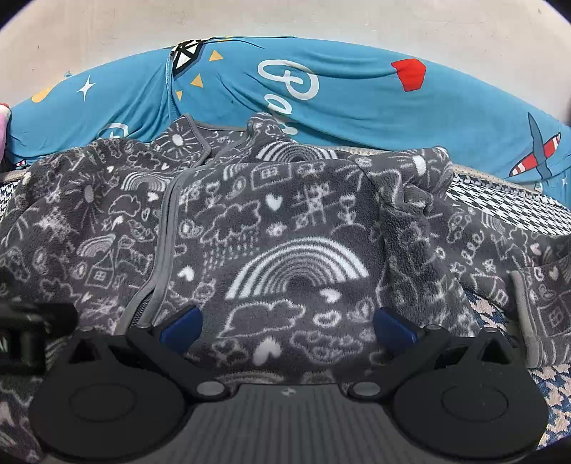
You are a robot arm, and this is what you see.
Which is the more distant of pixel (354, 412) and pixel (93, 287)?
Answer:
Pixel (93, 287).
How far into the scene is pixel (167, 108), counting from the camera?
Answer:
12.5 inches.
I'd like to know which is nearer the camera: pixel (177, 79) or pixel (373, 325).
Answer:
Pixel (373, 325).
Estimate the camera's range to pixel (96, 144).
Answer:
8.2 inches.
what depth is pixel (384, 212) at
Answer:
5.8 inches.
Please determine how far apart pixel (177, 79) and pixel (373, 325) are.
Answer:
15.2 inches.
